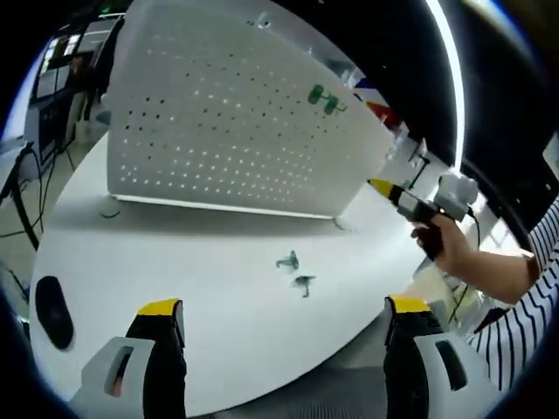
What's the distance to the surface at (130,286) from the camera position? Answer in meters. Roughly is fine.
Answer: Looks like 0.18 m.
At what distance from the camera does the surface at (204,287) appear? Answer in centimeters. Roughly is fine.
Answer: Maybe 26 cm.
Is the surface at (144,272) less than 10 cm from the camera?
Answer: no
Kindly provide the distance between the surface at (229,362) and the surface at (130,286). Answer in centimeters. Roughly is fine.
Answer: Around 17 cm.
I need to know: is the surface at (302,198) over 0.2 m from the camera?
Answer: yes
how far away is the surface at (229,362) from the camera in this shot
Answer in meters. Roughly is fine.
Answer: Close to 0.18 m.
